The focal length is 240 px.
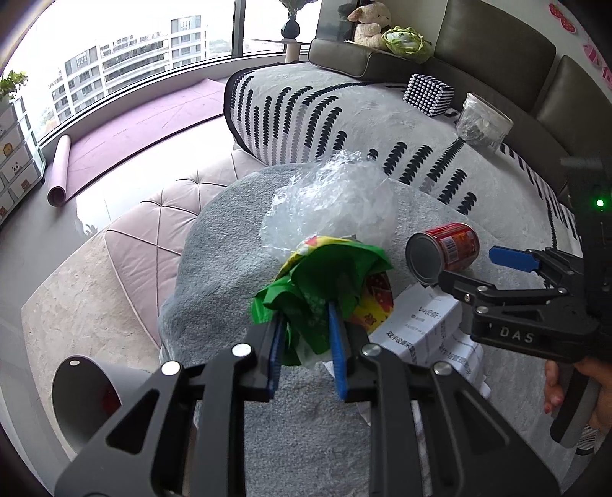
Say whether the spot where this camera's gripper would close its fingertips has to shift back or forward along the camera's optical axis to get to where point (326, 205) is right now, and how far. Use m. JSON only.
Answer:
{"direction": "forward", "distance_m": 0.065}

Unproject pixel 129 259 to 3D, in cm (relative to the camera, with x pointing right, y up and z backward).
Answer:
(-51.8, -3.3, -53.8)

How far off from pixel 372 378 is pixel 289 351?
0.06m

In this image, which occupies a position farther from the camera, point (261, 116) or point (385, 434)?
point (261, 116)

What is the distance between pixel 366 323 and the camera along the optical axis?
129 mm

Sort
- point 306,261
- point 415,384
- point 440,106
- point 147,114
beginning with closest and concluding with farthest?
point 415,384 < point 306,261 < point 440,106 < point 147,114

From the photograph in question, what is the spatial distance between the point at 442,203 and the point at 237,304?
0.36 meters

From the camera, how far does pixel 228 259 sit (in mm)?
242

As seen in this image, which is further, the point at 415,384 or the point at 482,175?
the point at 482,175

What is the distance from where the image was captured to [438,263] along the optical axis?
0.746 ft

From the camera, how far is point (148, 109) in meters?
1.31

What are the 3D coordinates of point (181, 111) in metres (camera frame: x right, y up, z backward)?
(-0.902, 0.977, -1.289)

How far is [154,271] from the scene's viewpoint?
53.4cm

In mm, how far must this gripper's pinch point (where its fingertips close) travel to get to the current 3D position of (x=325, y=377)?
102

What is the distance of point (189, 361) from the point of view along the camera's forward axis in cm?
18.1

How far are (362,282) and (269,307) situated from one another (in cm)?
4.9

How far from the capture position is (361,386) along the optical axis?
2.49 inches

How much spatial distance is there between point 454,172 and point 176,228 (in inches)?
29.28

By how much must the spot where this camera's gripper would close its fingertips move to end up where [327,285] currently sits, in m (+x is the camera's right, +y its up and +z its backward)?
(0.010, 0.017, 0.017)

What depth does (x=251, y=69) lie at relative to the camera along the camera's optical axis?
66.6cm

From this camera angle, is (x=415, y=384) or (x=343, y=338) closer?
(x=415, y=384)

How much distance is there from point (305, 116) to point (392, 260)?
1.589 ft

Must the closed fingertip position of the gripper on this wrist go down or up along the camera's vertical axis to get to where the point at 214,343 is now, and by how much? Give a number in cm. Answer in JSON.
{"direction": "down", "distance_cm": 5.4}

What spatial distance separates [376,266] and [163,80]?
7.780 feet

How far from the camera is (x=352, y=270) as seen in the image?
0.12 meters

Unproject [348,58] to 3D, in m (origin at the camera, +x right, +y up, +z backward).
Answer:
(0.141, 0.654, -0.606)

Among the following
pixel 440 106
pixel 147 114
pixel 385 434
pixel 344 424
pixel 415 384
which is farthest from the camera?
pixel 147 114
